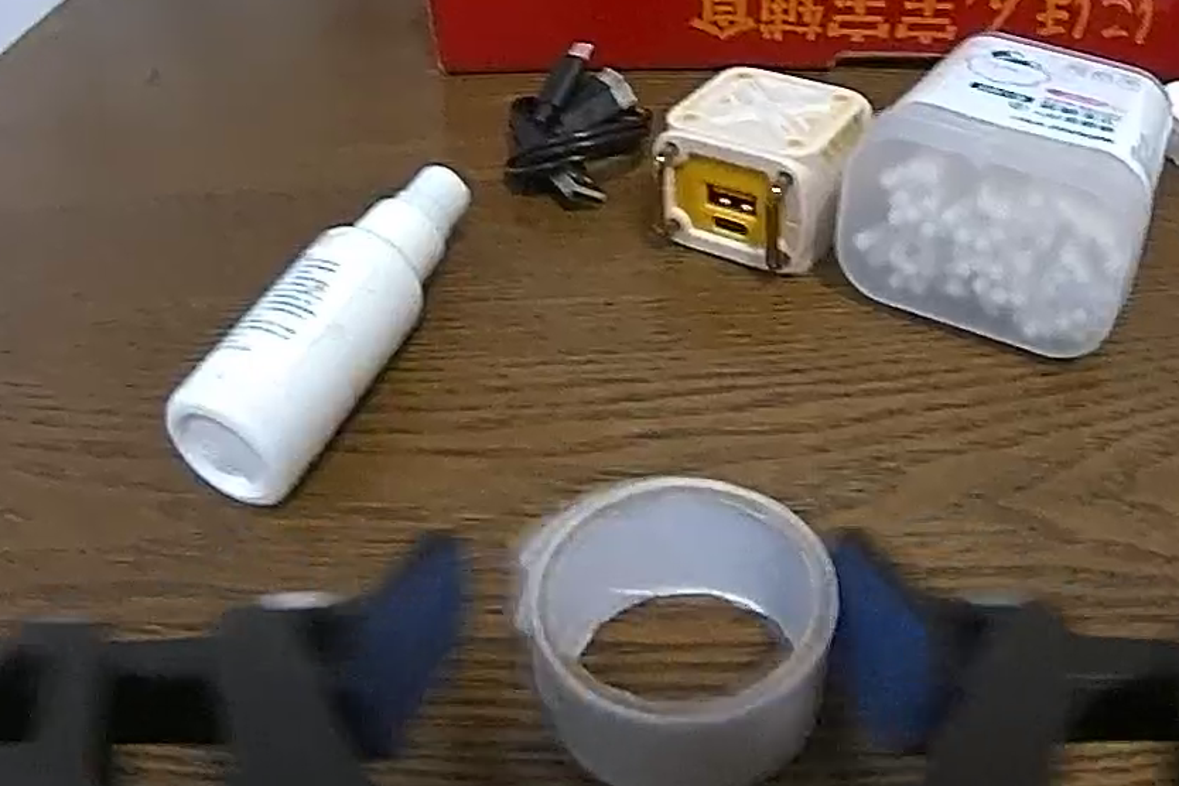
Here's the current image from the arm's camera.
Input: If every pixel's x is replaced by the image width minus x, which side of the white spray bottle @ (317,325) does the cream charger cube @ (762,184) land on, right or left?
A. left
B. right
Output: A.
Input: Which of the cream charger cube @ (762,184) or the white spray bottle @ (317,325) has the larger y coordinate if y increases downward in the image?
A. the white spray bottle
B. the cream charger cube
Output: A.
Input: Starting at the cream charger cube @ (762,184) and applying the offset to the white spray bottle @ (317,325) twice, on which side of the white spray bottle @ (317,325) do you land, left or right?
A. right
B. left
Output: B.
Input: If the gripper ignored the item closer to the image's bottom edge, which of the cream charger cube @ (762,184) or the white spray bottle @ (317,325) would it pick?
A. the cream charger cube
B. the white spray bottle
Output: A.
